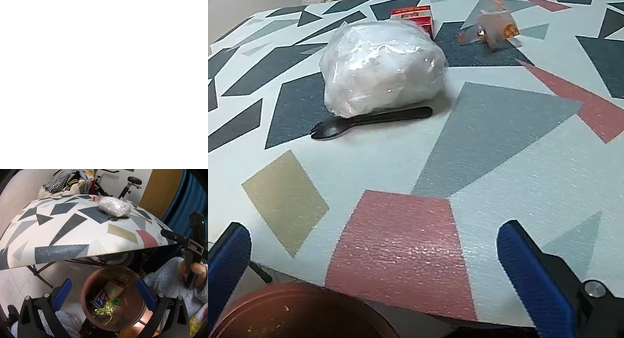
<question>Which has the larger depth value, the black plastic spoon at (370, 122) or the folding table at (550, 180)?</question>
<answer>black plastic spoon</answer>
<question>Which one is deeper in the image, the surface at (405, 90) or the surface at (285, 225)?</question>
<answer>surface at (405, 90)</answer>
<question>Estimate how far from the lens the surface at (432, 243) is. Give it in millimeters.</question>
<answer>167</answer>
<question>Where along the depth axis is the surface at (466, 314), counting from the camera in millimeters?</question>
<answer>143</answer>
<question>What's the straight distance from the surface at (336, 236) over to the black plastic spoon at (370, 122) in millimeters?</question>
<answer>109</answer>
<question>Between the surface at (263, 126) and the surface at (336, 236), which is at greater depth?</question>
<answer>surface at (263, 126)</answer>
<question>What's the 3D distance the surface at (466, 314) to the folding table at (550, 180) in millimeters?</question>
<answer>96</answer>
<question>Say how far the surface at (285, 225) is from the surface at (515, 58). Give it in millimeters.</question>
<answer>266</answer>
